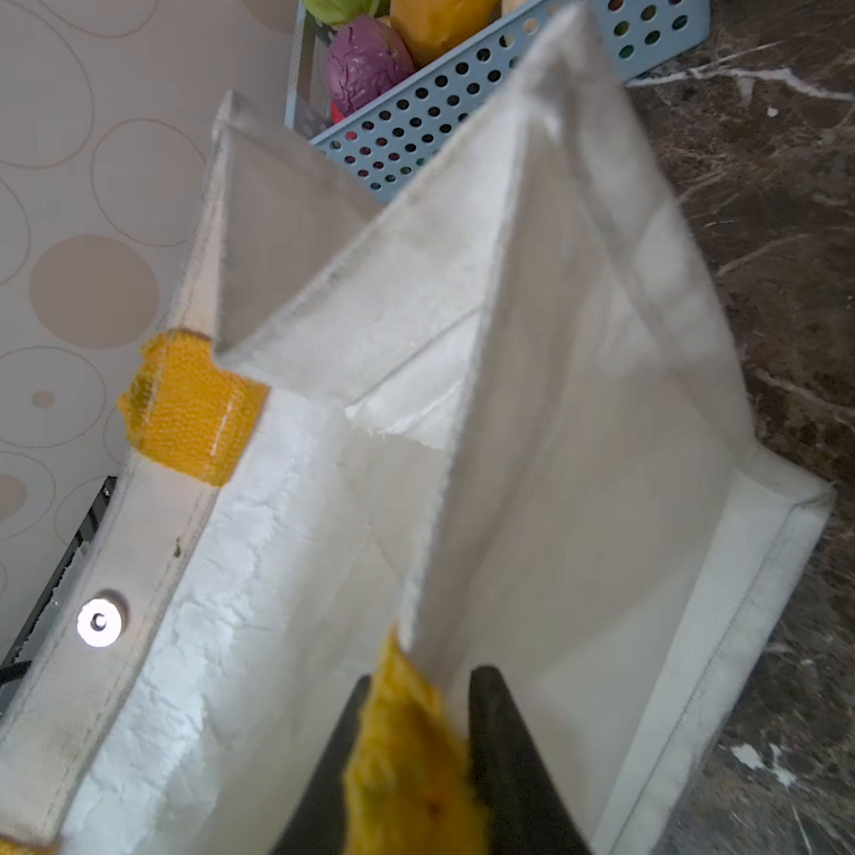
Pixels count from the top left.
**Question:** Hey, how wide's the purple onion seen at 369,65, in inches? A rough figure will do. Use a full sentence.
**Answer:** The estimated width of the purple onion seen at 369,65 is 2 in.

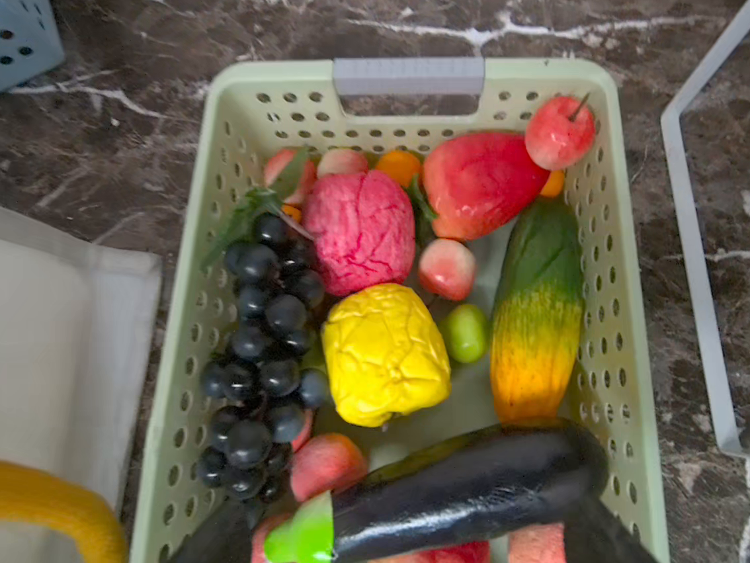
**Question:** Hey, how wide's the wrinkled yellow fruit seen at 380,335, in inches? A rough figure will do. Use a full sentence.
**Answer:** The estimated width of the wrinkled yellow fruit seen at 380,335 is 2 in.

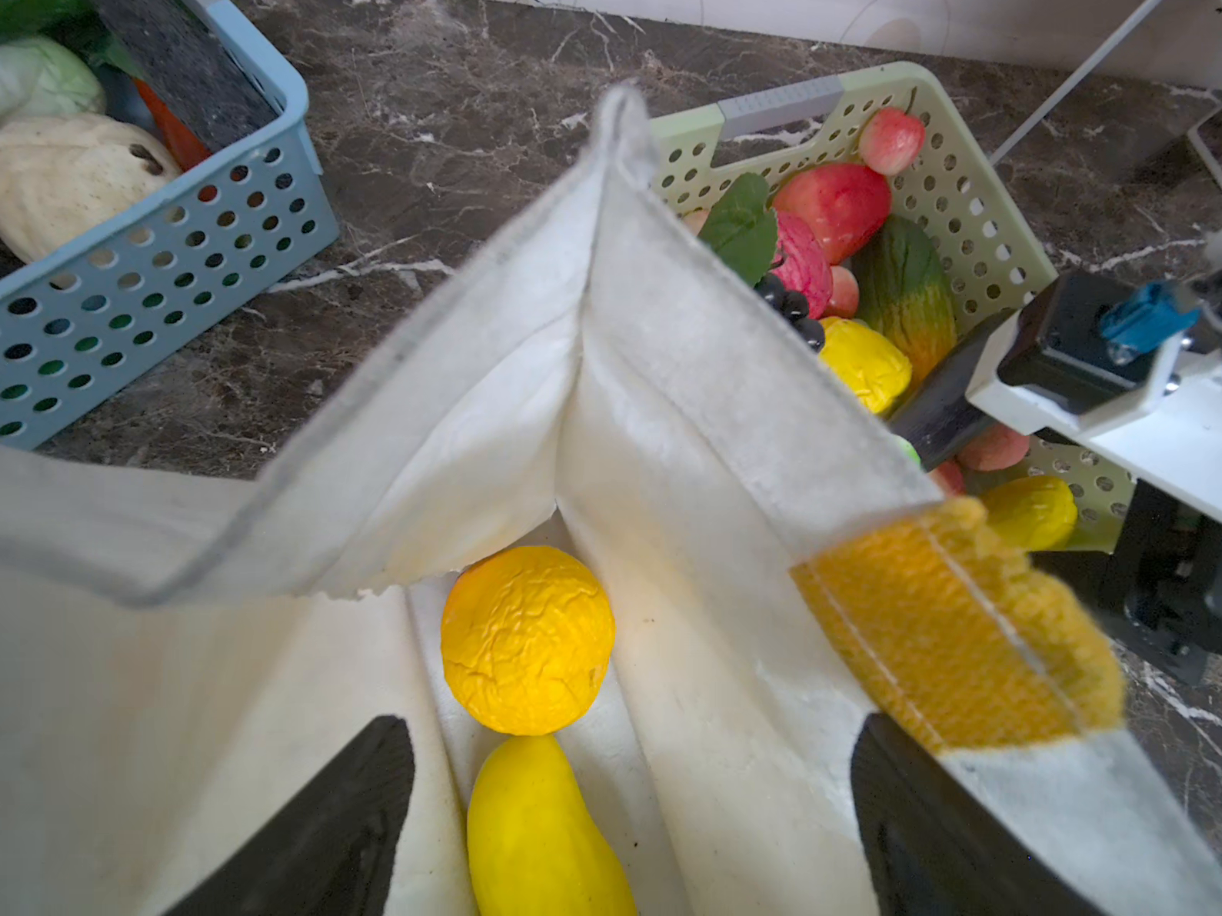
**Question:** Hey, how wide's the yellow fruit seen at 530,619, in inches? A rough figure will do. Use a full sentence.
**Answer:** The estimated width of the yellow fruit seen at 530,619 is 3 in.

